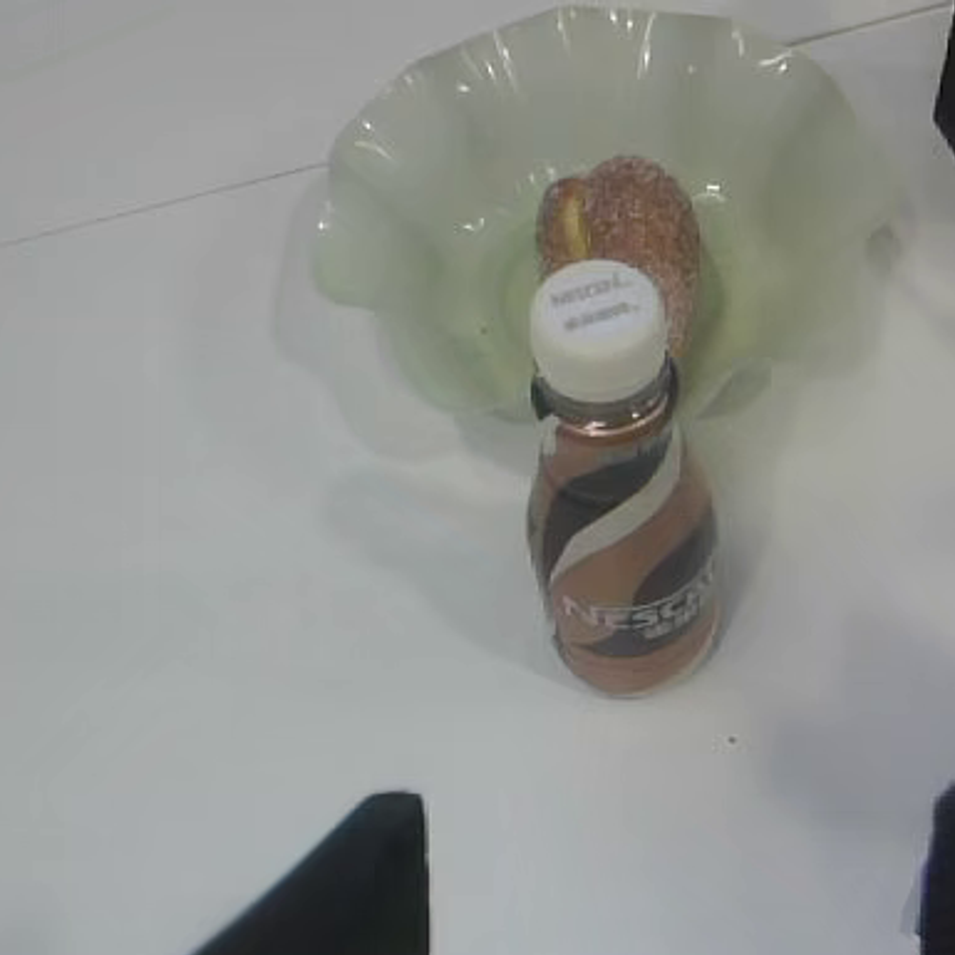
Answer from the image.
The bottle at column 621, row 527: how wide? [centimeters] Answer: about 4.7 centimetres
